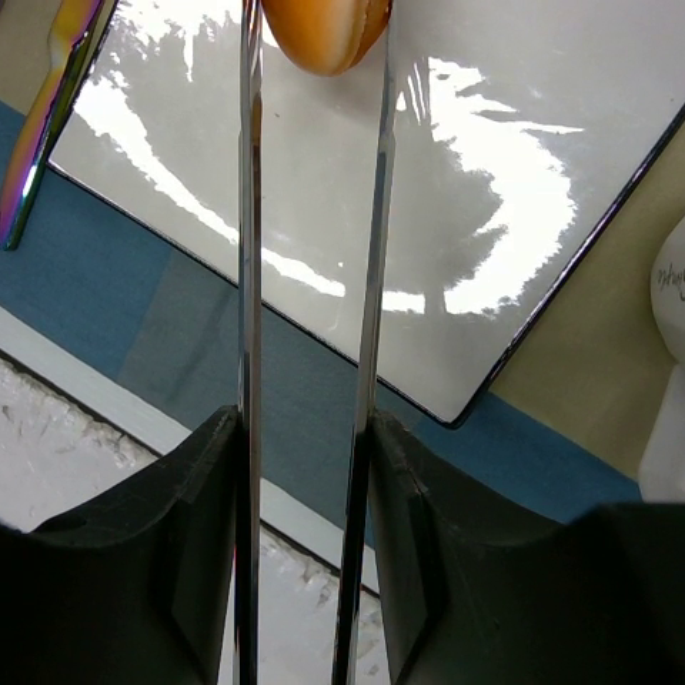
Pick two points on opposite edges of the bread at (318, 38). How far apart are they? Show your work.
Actual size ≈ 3.5 cm
Edge pixels: (274, 38), (378, 38)
Size in pixels = 378 - 274 = 104 px
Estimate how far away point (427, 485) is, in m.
0.090
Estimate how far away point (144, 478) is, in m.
0.095
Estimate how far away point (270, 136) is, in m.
0.233
